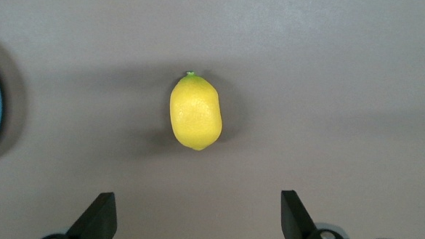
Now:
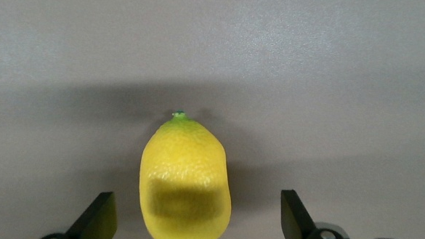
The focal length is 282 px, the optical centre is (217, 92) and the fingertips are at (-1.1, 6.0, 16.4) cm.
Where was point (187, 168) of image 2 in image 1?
[196, 100]
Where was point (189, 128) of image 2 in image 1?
[197, 80]
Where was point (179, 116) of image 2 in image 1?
[191, 74]
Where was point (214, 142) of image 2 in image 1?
[211, 87]
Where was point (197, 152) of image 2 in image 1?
[201, 92]
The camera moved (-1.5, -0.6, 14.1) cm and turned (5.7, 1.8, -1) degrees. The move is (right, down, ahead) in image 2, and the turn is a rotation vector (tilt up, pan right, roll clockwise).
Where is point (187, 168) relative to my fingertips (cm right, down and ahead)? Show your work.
Same point in image 1: (196, 100)
Lens distortion: small
Corrected for the turn = (196, 100) rotated by (-5.7, -1.8, 1) degrees = (186, 128)
Shift in y = 128 − 168 = -40 px
Pixels from centre = 128 − 92 = 36 px
Depth = (focal length × move down − pixels from centre × move ahead) ÷ shift = (282 × (-0.6) − 36 × 14.1) ÷ (-40) = (-169.2 − 507.6) ÷ (-40) = -676.8 ÷ (-40) = 16.9 cm
Right of the camera = (x − centre x) × depth ÷ focal length = (187 − 217) × 16.9 ÷ 282 = -1.8 cm
Down from the camera = (y − centre y) × depth ÷ focal length = (168 − 92) × 16.9 ÷ 282 = 4.6 cm
Offset = (right, down, depth) − fingertips = (-1.8, 4.6, 16.9) − (-1.1, 6.0, 16.4) = (-0.7, -1.4, 0.5) cm
Between the fingers? maybe
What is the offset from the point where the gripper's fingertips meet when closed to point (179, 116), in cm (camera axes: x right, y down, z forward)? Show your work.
Same point in image 1: (191, 74)
Lens distortion: small, but the point shifts too little to triangulate reliably
Estimated depth ≈ 20.3 cm
Right of the camera = (x − centre x) × depth ÷ focal length = (179 − 217) × 20.3 ÷ 282 = -2.7 cm
Down from the camera = (y − centre y) × depth ÷ focal length = (116 − 92) × 20.3 ÷ 282 = 1.7 cm
Offset = (right, down, depth) − fingertips = (-2.7, 1.7, 20.3) − (-1.1, 6.0, 16.4) = (-1.6, -4.3, 3.9) cm
Between the fingers? no
